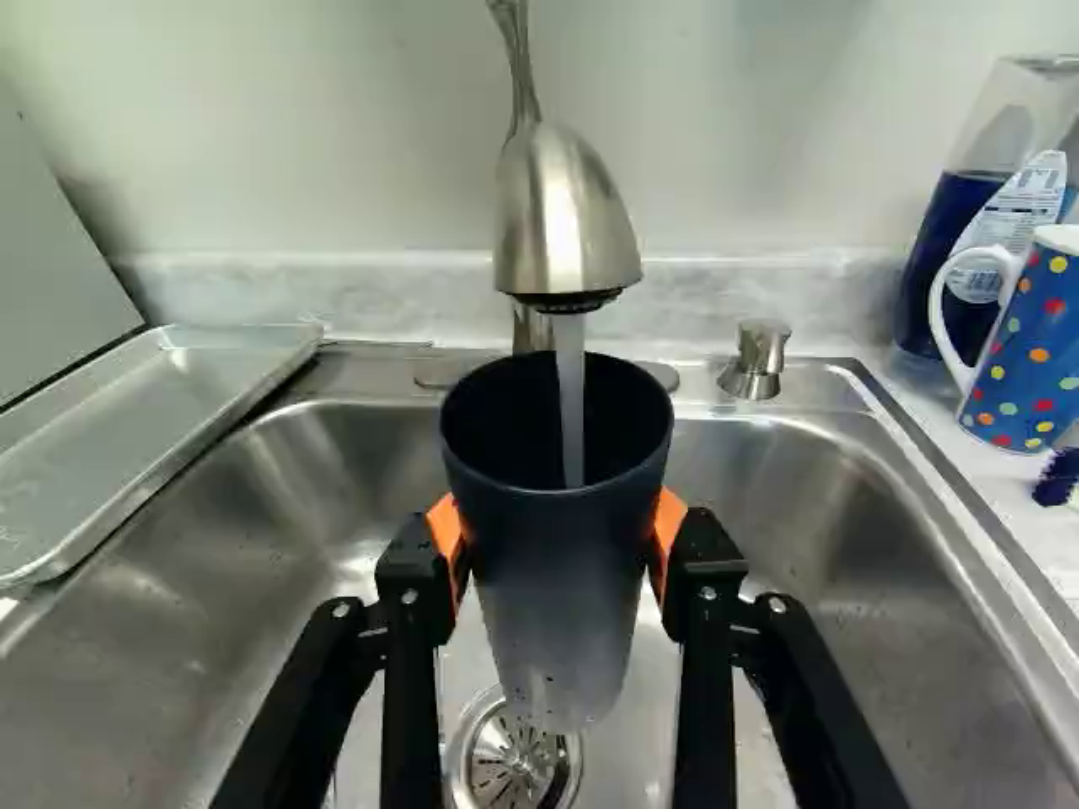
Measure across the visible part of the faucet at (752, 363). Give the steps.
Real size ≈ 7.1 cm
Edge pixels: (745, 399), (761, 319)
Size in pixels = √((761 − 745)² + (399 − 319)²) = 82 px
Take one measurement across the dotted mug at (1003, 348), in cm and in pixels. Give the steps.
Real size ≈ 14.8 cm
Edge pixels: (1003, 248), (1003, 449)
Size in pixels = 449 − 248 = 201 px
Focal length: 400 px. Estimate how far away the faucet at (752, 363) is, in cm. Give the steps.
Distance from the camera = focal length × real size ÷ size in pixels = 400 × 7.1 ÷ 82 = 34.6 cm
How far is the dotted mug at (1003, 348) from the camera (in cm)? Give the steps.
Distance from the camera = focal length × real size ÷ size in pixels = 400 × 14.8 ÷ 201 = 29.5 cm
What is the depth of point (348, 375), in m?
0.43
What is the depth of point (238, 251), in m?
0.47
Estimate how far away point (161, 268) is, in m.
0.47
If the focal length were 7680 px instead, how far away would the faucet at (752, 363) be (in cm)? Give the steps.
Distance from the camera = focal length × real size ÷ size in pixels = 7680 × 7.1 ÷ 82 = 665.0 cm
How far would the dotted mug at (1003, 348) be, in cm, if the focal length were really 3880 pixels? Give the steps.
Distance from the camera = focal length × real size ÷ size in pixels = 3880 × 14.8 ÷ 201 = 285.7 cm
